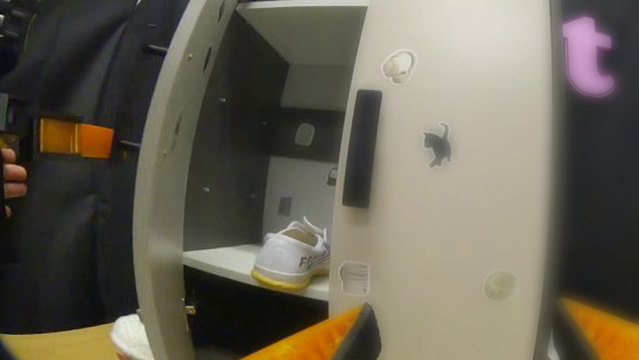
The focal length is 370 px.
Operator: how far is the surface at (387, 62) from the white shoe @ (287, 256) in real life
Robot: 293 mm
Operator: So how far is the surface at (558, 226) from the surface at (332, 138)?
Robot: 489 mm
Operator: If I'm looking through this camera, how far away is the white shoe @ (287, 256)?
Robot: 439 mm
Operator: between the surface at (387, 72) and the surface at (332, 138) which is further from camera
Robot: the surface at (332, 138)
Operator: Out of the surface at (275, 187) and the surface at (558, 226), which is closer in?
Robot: the surface at (558, 226)
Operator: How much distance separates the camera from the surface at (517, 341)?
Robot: 348 mm
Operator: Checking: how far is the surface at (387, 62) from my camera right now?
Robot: 413 mm
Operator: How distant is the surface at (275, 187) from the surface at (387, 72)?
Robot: 431 mm
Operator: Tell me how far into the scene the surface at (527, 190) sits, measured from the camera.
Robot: 349 mm
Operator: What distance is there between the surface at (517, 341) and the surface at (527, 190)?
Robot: 210 mm
